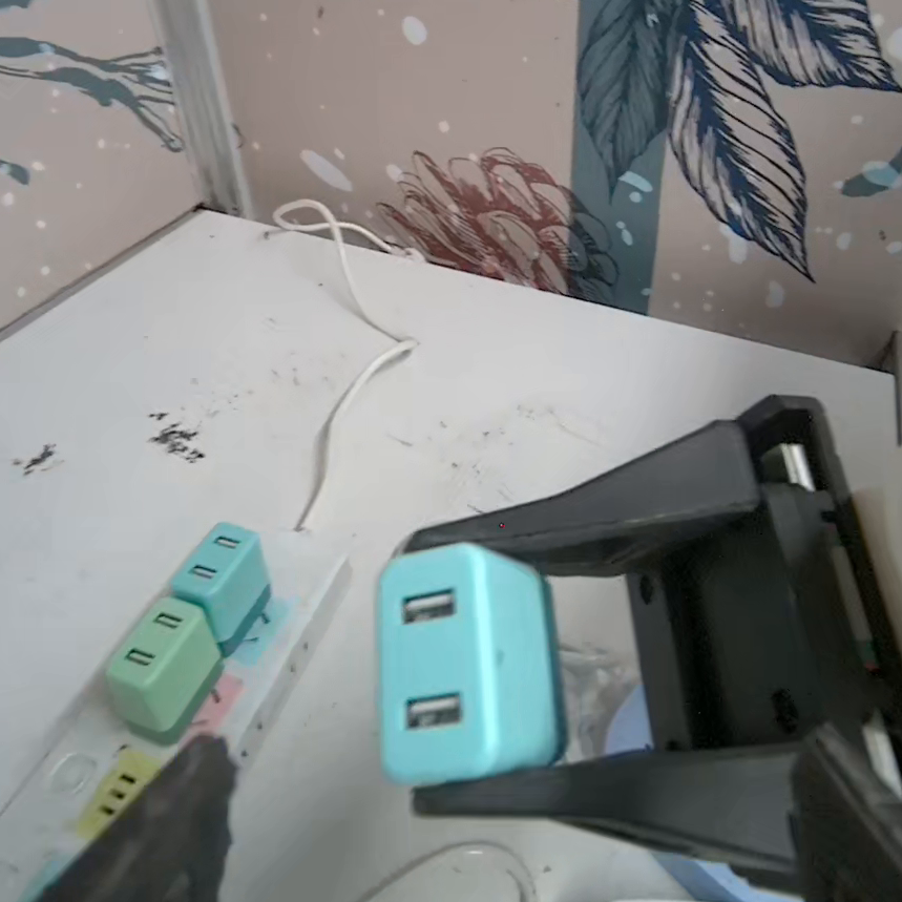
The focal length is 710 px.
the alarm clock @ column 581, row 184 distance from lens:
Alarm clock not visible.
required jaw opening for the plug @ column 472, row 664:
39 mm.
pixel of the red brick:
Not found.
